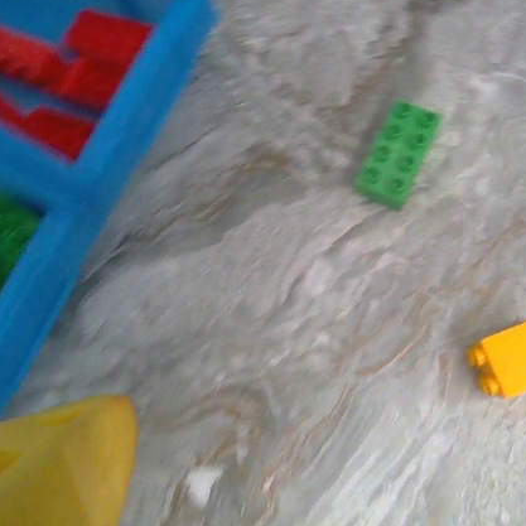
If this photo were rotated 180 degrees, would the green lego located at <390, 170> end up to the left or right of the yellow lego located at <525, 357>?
right

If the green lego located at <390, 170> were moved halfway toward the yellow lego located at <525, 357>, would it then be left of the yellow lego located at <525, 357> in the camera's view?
yes

